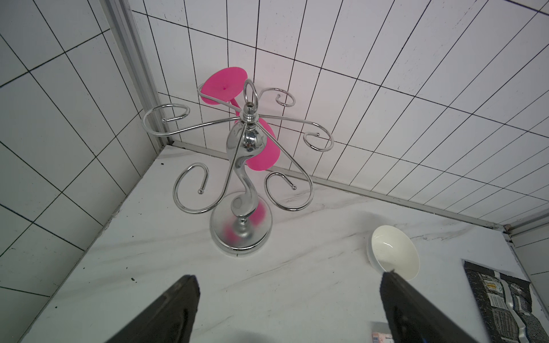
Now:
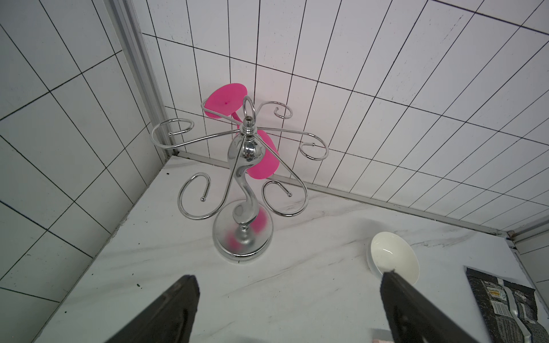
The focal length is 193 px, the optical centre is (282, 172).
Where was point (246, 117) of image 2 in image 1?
[247, 104]
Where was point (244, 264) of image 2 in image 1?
[242, 257]
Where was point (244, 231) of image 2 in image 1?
[242, 224]
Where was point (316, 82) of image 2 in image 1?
[320, 69]
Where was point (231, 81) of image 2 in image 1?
[229, 65]
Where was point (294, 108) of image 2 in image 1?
[296, 95]
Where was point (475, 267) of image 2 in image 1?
[473, 260]
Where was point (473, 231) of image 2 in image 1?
[471, 224]
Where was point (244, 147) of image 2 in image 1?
[244, 136]
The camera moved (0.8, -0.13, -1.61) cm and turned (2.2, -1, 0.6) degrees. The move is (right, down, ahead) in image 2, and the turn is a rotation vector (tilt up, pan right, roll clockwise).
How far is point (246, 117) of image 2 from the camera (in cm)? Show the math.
In image 1: (247, 104)
Lens distortion: small
Without the rotation = (247, 104) rotated by (-2.2, 1, -0.6) degrees = (250, 113)
Parallax in x = 250 - 246 = 4 px, too small to triangulate
Estimated depth ~ 24.9 cm
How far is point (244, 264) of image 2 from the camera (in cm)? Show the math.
In image 1: (242, 257)
Lens distortion: small
Without the rotation = (242, 257) rotated by (-2.2, 1, -0.6) degrees = (246, 266)
Parallax in x = 246 - 244 = 2 px, too small to triangulate
Estimated depth ~ 43.7 cm
